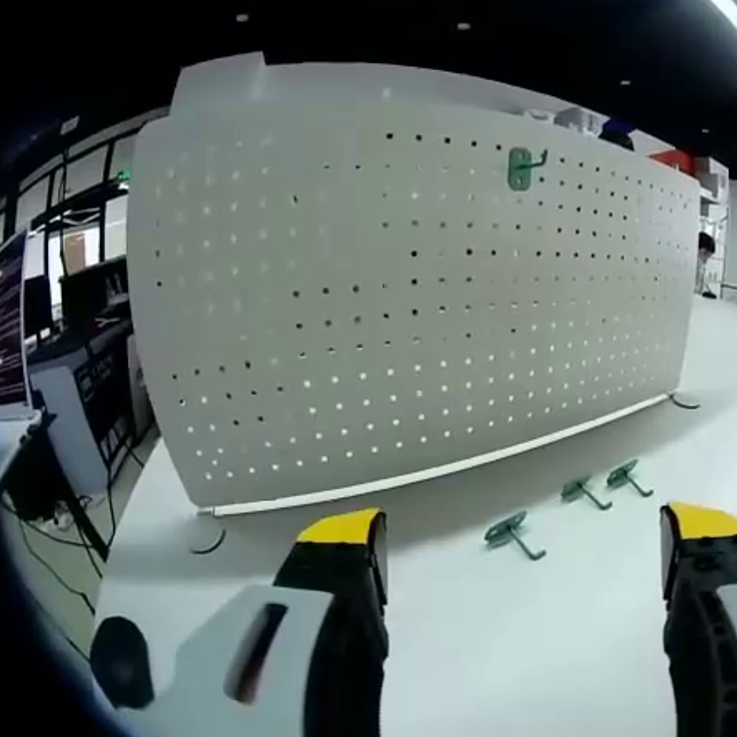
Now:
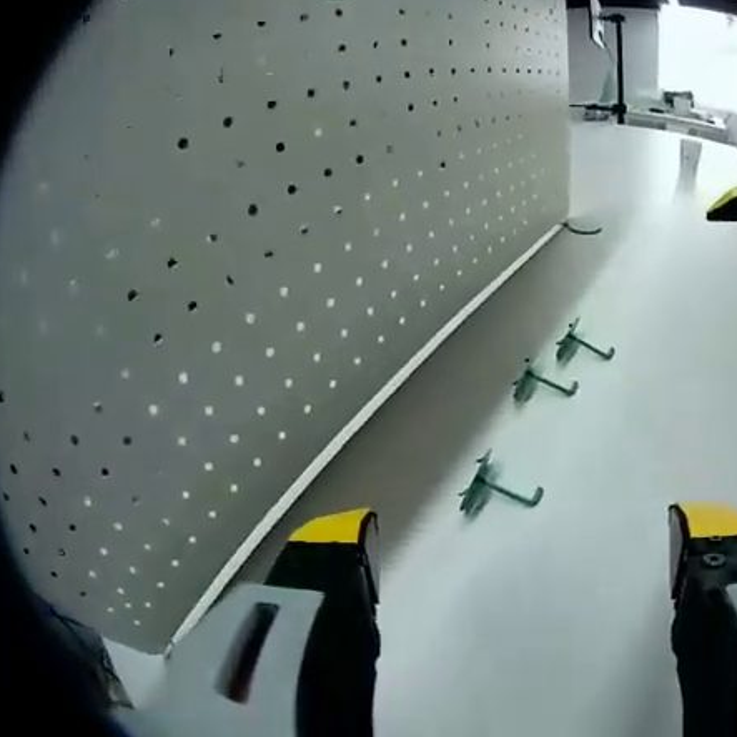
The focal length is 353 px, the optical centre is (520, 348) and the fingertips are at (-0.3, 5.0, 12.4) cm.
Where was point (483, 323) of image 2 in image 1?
[564, 449]
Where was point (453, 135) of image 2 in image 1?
[585, 303]
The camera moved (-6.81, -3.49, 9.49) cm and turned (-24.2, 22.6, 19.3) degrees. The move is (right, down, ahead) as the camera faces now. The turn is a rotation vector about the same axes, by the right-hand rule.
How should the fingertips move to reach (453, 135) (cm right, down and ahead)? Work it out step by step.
Same point in image 1: (585, 303)
Lens distortion: too large to triangulate
Depth by eye ≈ 24.2 cm
Right of the camera ≈ -5.4 cm
Down from the camera ≈ -17.1 cm
From the fingertips = (right, down, depth) − fingertips = (-5.4, -17.1, 24.2) − (-0.3, 5.0, 12.4) = (-5.1, -22.1, 11.8) cm
Between the fingers? no
